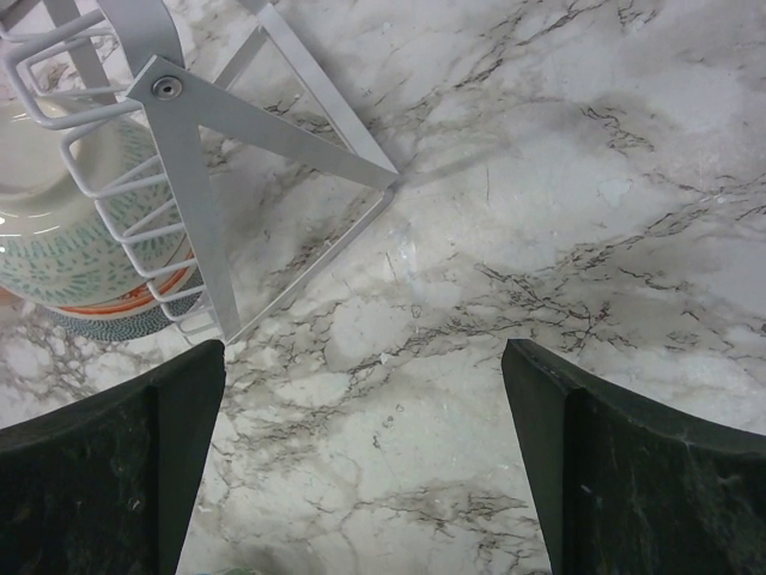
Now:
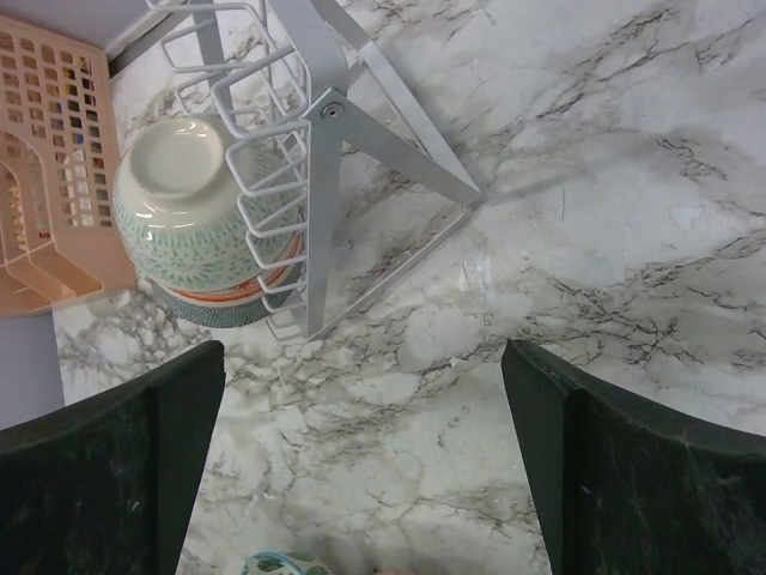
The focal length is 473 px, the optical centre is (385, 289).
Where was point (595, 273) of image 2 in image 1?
[524, 257]
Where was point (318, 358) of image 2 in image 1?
[243, 361]
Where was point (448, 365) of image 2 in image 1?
[378, 362]
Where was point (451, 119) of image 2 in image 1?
[365, 92]
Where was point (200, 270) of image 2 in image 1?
[70, 282]
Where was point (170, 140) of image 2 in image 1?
[7, 129]
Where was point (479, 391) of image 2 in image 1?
[412, 388]
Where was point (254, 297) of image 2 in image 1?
[150, 306]
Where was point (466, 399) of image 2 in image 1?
[399, 397]
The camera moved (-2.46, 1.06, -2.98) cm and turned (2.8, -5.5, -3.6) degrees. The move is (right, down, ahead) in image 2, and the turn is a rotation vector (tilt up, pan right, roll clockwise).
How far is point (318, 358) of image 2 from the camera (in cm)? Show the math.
Same point in image 1: (243, 361)
Lens distortion: small
Without the rotation = (243, 361) rotated by (-2.8, 5.5, 3.6) degrees = (285, 375)
Parallax in x = 285 − 318 = -33 px
Pixels from centre = 285 − 385 = -100 px
Depth = (focal length × move right − pixels from centre × move ahead) / parallax = (473 × (-2.46) − (-100) × (-2.98)) / (-33) = (-1163.58 − 298) / (-33) = -1461.58 / (-33) = 44.3 cm
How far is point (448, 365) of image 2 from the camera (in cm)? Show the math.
Same point in image 1: (378, 362)
Lens distortion: small
Without the rotation = (378, 362) rotated by (-2.8, 5.5, 3.6) degrees = (418, 387)
Parallax in x = 418 − 448 = -30 px
Pixels from centre = 418 − 385 = 33 px
Depth = (focal length × move right − pixels from centre × move ahead) / parallax = (473 × (-2.46) − 33 × (-2.98)) / (-30) = (-1163.58 − (-98.34)) / (-30) = -1065.24 / (-30) = 35.5 cm
